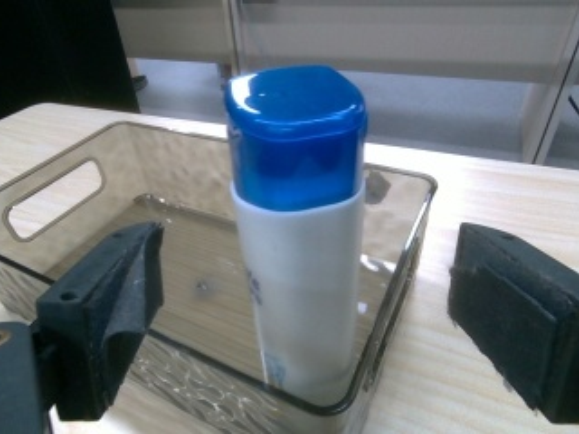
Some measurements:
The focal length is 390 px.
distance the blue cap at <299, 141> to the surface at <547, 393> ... 6.6 centimetres
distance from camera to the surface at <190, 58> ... 174.2 centimetres
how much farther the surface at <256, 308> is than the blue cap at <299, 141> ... 4.0 centimetres
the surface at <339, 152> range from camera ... 8.7 centimetres
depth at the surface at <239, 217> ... 10.4 centimetres
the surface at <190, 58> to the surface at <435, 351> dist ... 178.6 centimetres
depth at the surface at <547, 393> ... 7.4 centimetres
